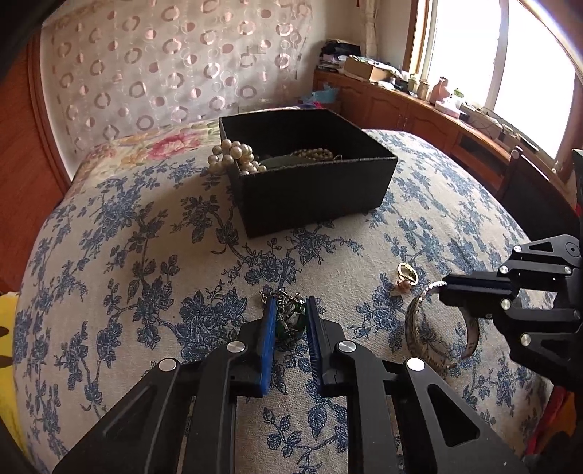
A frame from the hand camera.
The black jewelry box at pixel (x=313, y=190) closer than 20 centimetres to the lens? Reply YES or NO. YES.
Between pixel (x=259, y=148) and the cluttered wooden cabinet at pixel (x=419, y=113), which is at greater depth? The cluttered wooden cabinet at pixel (x=419, y=113).
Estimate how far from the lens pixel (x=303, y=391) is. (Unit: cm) 10.4 centimetres.
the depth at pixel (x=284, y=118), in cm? 21.8 centimetres.
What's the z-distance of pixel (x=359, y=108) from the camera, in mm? 1452 millimetres.
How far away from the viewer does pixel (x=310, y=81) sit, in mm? 1745 millimetres.
